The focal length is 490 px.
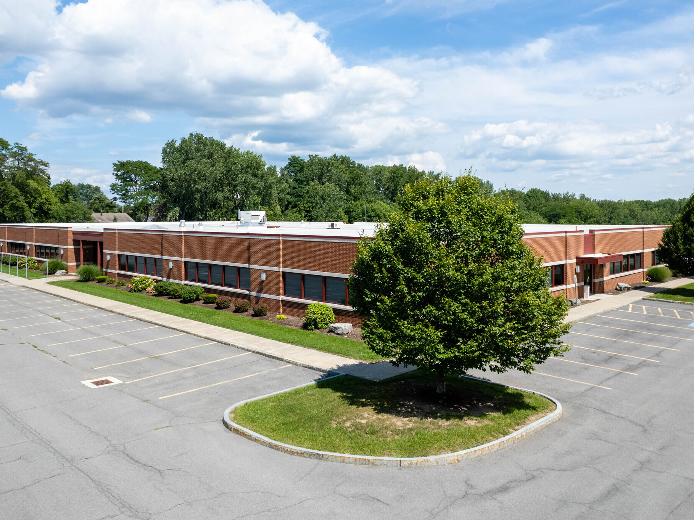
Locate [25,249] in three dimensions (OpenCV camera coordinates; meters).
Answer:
(-41.20, -1.39, 62.48)

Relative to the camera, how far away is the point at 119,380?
18763mm

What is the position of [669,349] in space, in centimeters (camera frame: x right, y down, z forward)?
(1510, 422, 2290)

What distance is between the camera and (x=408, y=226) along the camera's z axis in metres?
14.5

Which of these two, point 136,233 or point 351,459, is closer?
point 351,459

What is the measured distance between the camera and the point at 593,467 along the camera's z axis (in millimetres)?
11589

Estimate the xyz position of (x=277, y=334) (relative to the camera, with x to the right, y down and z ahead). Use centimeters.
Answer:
(-369, 392, 2576)

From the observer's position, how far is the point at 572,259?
116 ft

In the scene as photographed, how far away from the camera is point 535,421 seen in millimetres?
14206

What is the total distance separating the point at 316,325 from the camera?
2695cm

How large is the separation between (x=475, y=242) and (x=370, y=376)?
7.30 m

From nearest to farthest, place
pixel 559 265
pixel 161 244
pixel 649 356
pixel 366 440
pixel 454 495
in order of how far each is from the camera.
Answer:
pixel 454 495
pixel 366 440
pixel 649 356
pixel 559 265
pixel 161 244

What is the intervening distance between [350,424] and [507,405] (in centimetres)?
521

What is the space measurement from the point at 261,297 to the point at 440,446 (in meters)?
21.3

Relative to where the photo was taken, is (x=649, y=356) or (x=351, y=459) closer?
(x=351, y=459)

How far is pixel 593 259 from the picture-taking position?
36599 mm

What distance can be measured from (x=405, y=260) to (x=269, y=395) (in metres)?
6.78

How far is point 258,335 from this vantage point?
2572 centimetres

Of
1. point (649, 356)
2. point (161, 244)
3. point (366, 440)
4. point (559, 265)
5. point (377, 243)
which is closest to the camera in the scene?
point (366, 440)

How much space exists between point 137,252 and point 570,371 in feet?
124

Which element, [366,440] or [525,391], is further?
[525,391]

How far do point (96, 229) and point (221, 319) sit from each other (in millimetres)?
29798

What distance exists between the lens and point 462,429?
13.5 m
